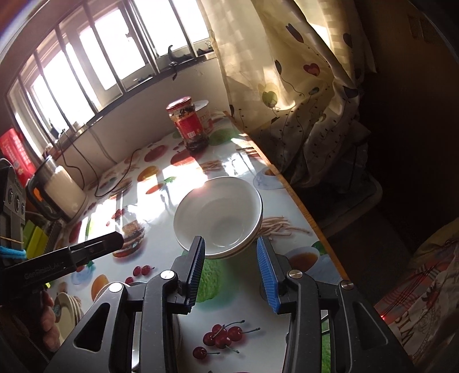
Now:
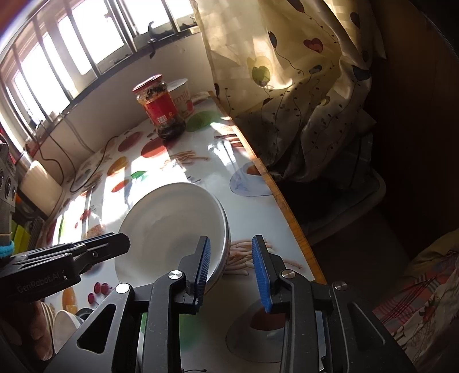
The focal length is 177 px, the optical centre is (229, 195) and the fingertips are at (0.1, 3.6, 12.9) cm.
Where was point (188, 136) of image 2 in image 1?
[212, 149]
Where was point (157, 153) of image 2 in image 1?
[187, 163]
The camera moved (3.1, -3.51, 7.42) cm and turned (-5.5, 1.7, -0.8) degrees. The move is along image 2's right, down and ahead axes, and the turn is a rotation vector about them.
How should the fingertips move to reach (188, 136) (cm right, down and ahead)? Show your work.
Same point in image 1: (212, 149)
Lens distortion: too large to triangulate
Estimated depth ≈ 32.6 cm
Right of the camera ≈ -7.9 cm
Down from the camera ≈ -11.5 cm
From the fingertips = (right, down, depth) − fingertips = (-7.9, -11.5, 32.6) − (0.1, 3.6, 12.9) = (-8.0, -15.1, 19.7) cm
Is that point where the fingertips would close? no
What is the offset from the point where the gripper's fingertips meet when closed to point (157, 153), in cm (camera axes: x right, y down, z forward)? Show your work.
Same point in image 1: (187, 163)
Lens distortion: too large to triangulate
Estimated depth ≈ 32.3 cm
Right of the camera ≈ -14.1 cm
Down from the camera ≈ -8.2 cm
From the fingertips = (right, down, depth) − fingertips = (-14.1, -8.2, 32.3) − (0.1, 3.6, 12.9) = (-14.2, -11.8, 19.4) cm
Is that point where the fingertips would close? no
